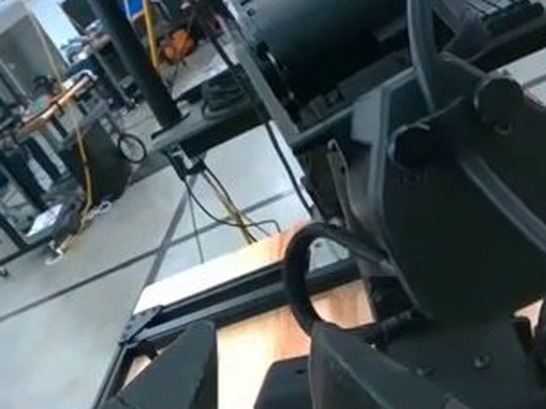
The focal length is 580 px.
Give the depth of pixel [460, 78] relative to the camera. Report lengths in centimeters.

Somewhere near 17.3 cm.

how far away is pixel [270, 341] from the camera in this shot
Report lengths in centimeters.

Approximately 66.9 cm.

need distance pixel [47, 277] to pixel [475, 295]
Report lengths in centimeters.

Approximately 440.0 cm.

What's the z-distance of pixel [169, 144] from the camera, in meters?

1.117 m from the camera.

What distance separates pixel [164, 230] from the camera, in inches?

That's 147.9 in.

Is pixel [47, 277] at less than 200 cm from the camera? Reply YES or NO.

NO

